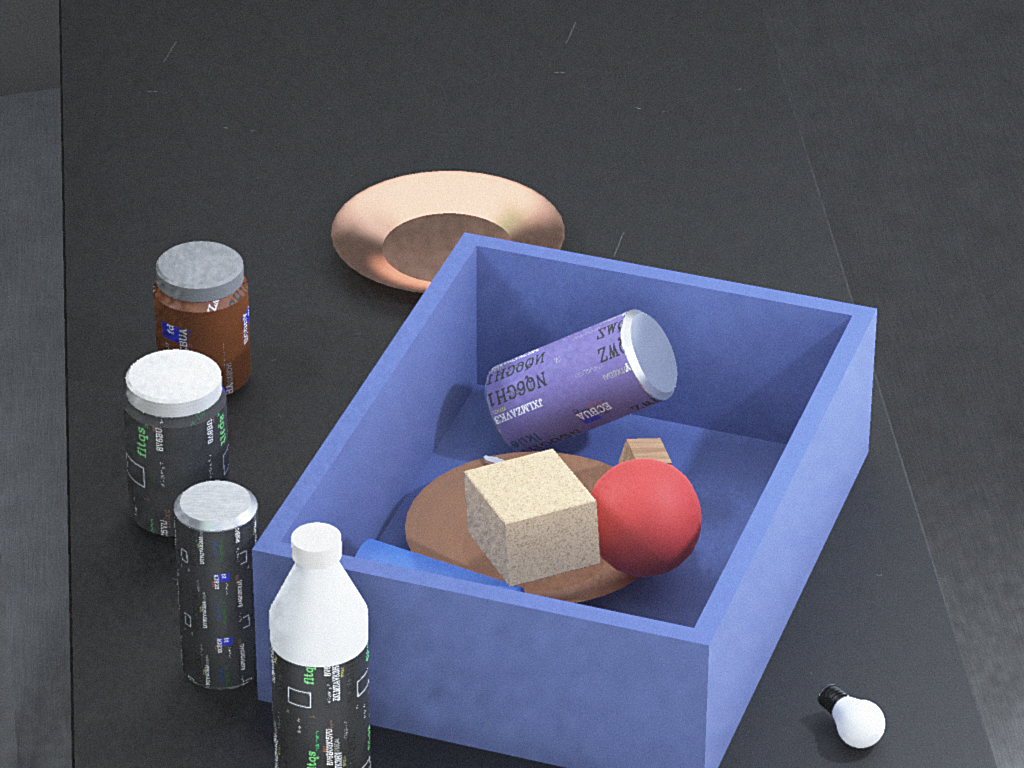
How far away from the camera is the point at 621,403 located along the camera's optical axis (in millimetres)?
2827

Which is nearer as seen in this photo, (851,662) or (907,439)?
(851,662)

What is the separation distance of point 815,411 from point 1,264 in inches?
88.85

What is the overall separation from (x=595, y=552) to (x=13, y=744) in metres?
1.467

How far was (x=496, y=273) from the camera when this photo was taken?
9.543 feet

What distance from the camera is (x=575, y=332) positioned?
9.558ft

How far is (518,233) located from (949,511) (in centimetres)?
140.6

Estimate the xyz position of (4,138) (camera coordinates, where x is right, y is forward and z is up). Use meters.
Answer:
(-0.623, 5.077, 0.301)

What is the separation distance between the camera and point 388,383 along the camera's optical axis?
2765mm

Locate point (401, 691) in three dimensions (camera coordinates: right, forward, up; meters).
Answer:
(-0.070, 2.624, -0.195)

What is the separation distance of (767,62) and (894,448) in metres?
0.552

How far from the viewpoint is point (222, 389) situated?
9.163 feet

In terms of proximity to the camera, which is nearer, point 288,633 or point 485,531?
point 288,633

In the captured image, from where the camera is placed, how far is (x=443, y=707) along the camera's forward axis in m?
2.620

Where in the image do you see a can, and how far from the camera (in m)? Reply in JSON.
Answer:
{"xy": [216, 583], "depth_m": 2.624}

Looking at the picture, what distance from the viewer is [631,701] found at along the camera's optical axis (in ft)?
8.418

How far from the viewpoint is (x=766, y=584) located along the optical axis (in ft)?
8.700

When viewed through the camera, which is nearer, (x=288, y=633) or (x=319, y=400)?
(x=288, y=633)
